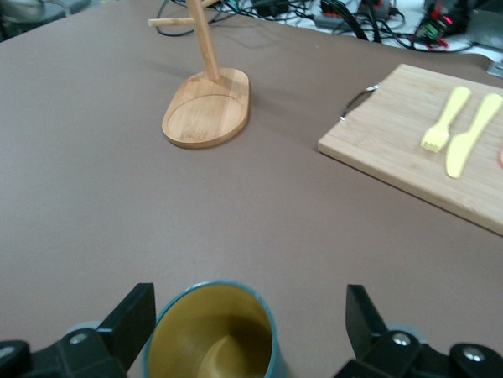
the cup at (215, 331) alignment move from the gripper's centerline	Left: 1 inch, down: 3 inches
the cup at (215, 331) range from camera	11 inches
